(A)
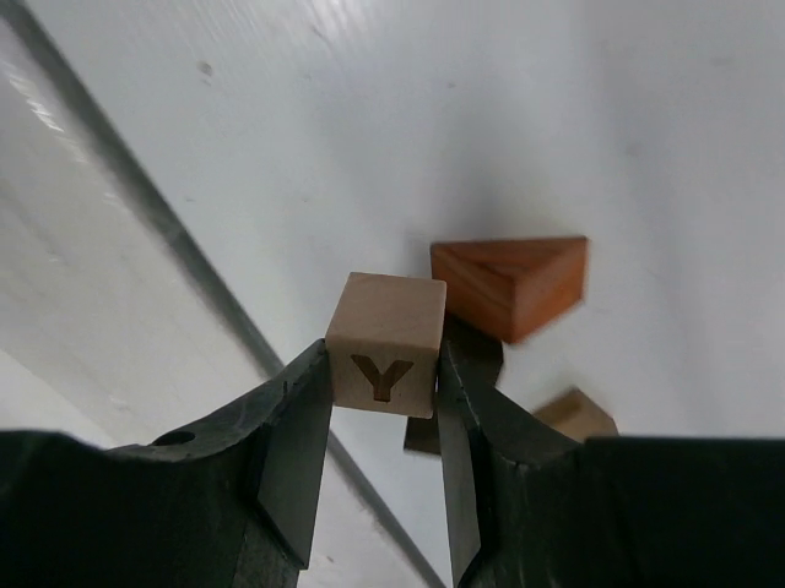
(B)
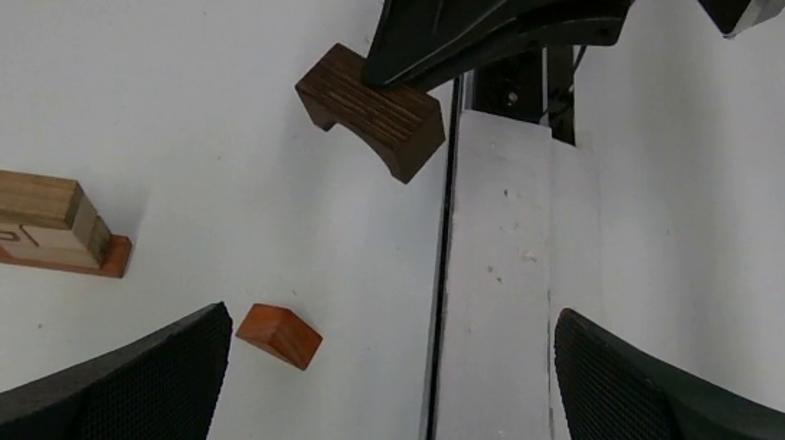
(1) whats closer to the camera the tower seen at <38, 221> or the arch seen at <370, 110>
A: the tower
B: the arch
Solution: B
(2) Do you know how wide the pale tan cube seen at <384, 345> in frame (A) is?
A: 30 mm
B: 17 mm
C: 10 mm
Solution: A
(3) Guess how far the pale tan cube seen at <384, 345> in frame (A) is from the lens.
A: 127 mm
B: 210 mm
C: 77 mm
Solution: A
